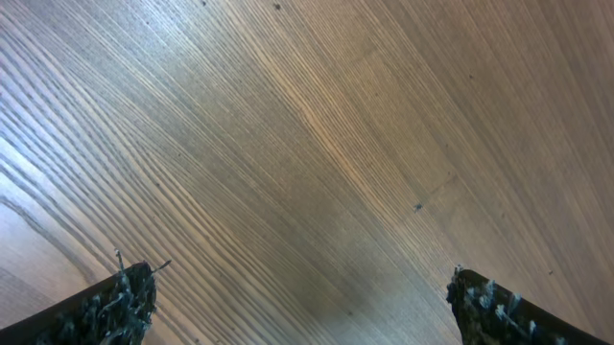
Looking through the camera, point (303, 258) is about 318 mm away.
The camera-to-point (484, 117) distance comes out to 341 mm.
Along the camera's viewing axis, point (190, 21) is 255 mm out.
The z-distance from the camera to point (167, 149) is 269 mm.
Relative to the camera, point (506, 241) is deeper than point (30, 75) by 144 mm.
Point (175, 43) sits 256 mm from the camera.
